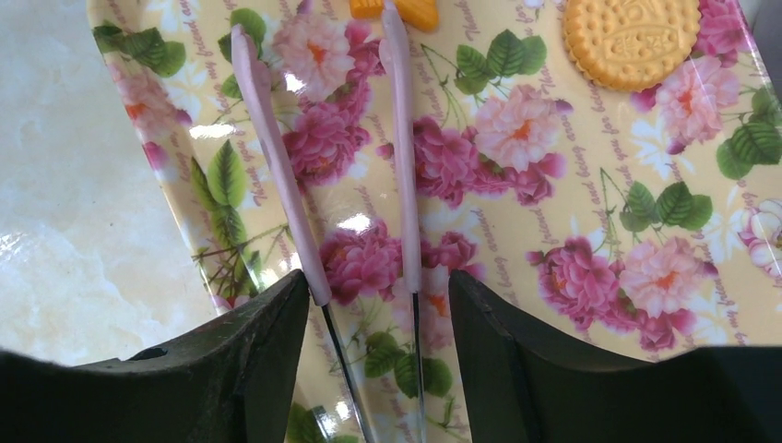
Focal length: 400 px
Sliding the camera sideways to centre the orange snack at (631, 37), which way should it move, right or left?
Right
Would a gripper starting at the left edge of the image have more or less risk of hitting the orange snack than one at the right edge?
Less
